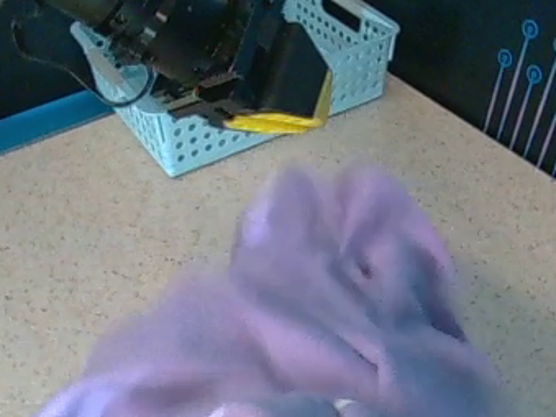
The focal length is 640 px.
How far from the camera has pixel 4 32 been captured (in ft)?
2.254

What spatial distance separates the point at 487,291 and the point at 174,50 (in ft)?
1.079

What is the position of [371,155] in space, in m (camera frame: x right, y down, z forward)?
(0.096, -0.054, 0.659)

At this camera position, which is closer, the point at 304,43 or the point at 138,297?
the point at 304,43

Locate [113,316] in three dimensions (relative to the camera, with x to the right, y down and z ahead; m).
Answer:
(-0.130, 0.086, 0.516)

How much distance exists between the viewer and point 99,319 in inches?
20.23

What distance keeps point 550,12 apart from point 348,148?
22.8 centimetres

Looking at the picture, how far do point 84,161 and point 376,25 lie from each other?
0.342m

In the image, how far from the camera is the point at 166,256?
0.562 metres

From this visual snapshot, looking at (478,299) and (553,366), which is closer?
(553,366)

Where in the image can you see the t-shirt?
(340, 279)

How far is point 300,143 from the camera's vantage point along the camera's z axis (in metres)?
0.675

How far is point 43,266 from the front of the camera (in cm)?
55.7

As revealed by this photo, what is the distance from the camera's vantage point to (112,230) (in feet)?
1.928

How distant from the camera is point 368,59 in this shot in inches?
26.99

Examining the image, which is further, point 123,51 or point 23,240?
point 23,240

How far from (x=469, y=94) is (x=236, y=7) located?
402mm

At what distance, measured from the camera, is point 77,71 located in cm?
74.6
